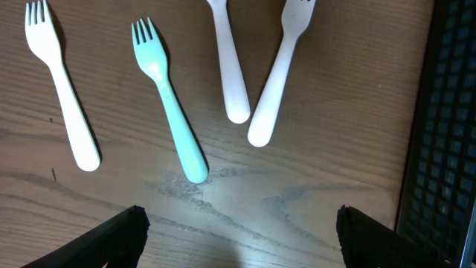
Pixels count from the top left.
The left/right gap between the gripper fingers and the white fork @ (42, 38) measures 17.4 cm to the left.
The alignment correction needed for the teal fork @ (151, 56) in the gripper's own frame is 7.8 cm to the left and 4.0 cm up.
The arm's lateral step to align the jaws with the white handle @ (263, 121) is 2.3 cm to the right.
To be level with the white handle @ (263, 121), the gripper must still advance 13.8 cm.
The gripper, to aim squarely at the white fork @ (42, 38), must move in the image up.
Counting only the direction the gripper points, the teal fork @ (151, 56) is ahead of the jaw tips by 15.0 cm.
